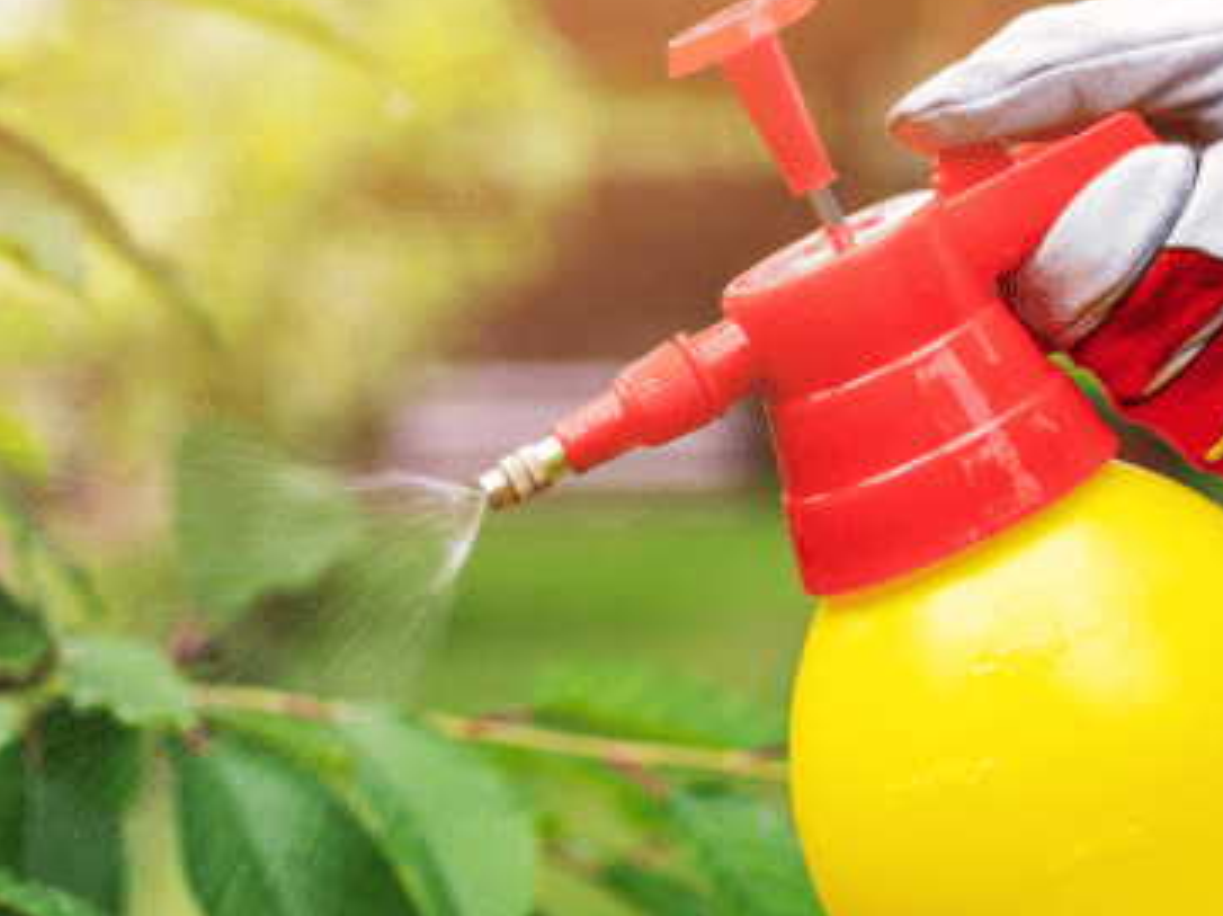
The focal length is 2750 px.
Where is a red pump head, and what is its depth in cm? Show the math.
Location: (876, 353)
Opposite edges: (491, 501), (1146, 130)
Size in the image = sqrt((1146 - 491)**2 + (501 - 130)**2) = 753 px
Real size ~ 16.8 cm
Distance from the camera = focal length * real size / size in the image = 2750 * 16.8 / 753 = 61.4 cm
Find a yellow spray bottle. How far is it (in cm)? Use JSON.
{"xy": [1103, 809], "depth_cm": 59.1}
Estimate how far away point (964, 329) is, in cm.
61.4
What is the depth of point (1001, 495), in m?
0.608
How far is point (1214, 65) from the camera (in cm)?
63.2
